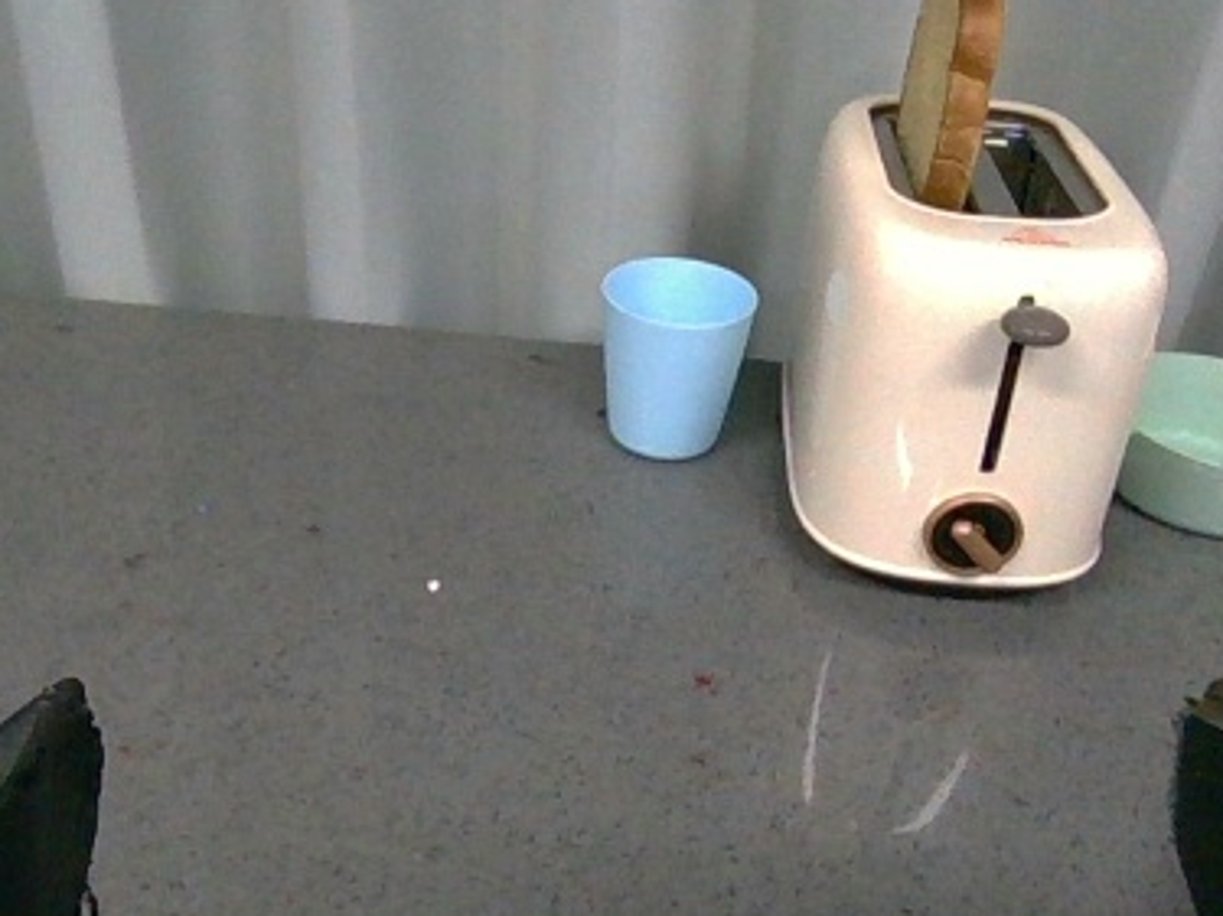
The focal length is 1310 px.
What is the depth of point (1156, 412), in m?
0.693
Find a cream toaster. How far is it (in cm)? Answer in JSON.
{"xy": [976, 340], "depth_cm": 49.5}
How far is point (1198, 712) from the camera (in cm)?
9.7
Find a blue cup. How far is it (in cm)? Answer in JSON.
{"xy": [670, 330], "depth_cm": 61.2}
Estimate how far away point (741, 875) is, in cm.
43.6
